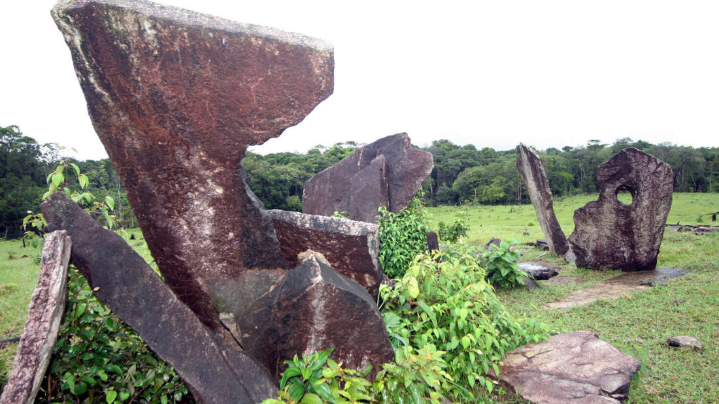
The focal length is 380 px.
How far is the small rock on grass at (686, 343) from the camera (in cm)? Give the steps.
Edge pixels: (666, 339), (701, 344)
Real span: about 36.8 cm
Apparent span = sqrt((701 - 666)^2 + (344 - 339)^2) = 35 px
Distance = focal length * real span / apparent span = 380 * 36.8 / 35 = 399.5 cm
